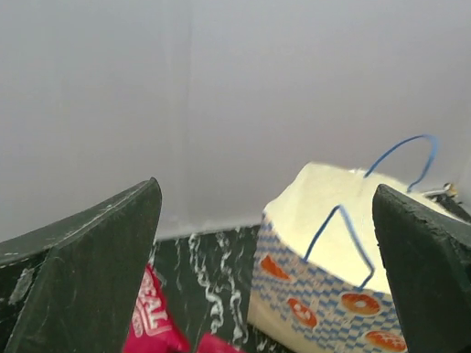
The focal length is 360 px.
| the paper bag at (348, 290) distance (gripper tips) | 321 mm |
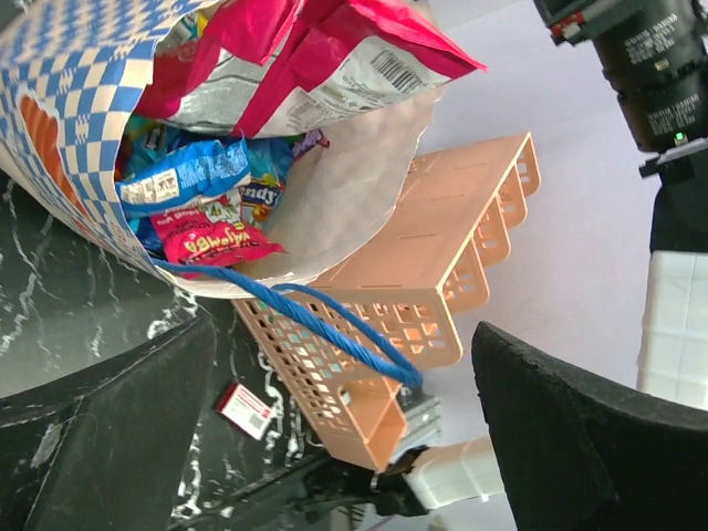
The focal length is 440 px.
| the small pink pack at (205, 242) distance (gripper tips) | 230 mm |
